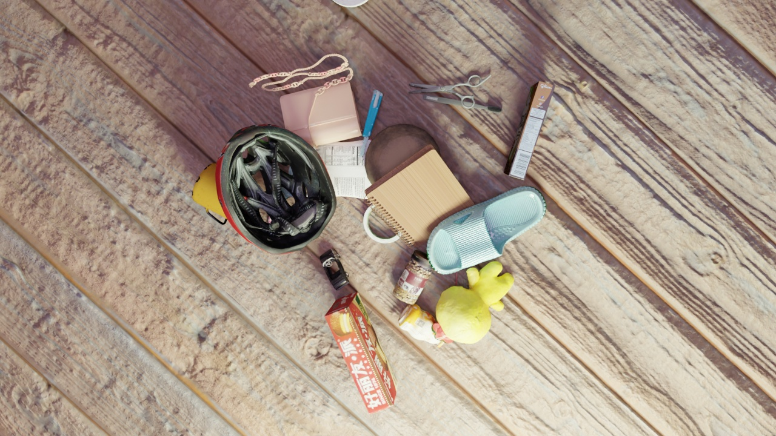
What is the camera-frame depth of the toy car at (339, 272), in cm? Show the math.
Edge pixels: (326, 251), (343, 287)
True size across the view: about 8.6 cm
Size in pixels = sqrt((343 - 326)^2 + (287 - 251)^2) = 40 px
Focal length: about 560 px
Depth = focal length * true size / size in pixels = 560 * 8.6 / 40 = 120.4 cm
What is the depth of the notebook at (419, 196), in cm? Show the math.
Edge pixels: (387, 225), (450, 169)
True size across the view: about 16.9 cm
Size in pixels = sqrt((450 - 387)^2 + (225 - 169)^2) = 84 px
Depth = focal length * true size / size in pixels = 560 * 16.9 / 84 = 112.7 cm
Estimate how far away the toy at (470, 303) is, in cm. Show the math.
Edge pixels: (498, 261), (445, 342)
True size across the view: about 20.5 cm
Size in pixels = sqrt((498 - 445)^2 + (342 - 261)^2) = 97 px
Depth = focal length * true size / size in pixels = 560 * 20.5 / 97 = 118.4 cm
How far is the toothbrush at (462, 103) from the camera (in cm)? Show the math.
Edge pixels: (422, 97), (499, 107)
True size across the view: about 16.2 cm
Size in pixels = sqrt((499 - 422)^2 + (107 - 97)^2) = 78 px
Depth = focal length * true size / size in pixels = 560 * 16.2 / 78 = 116.3 cm
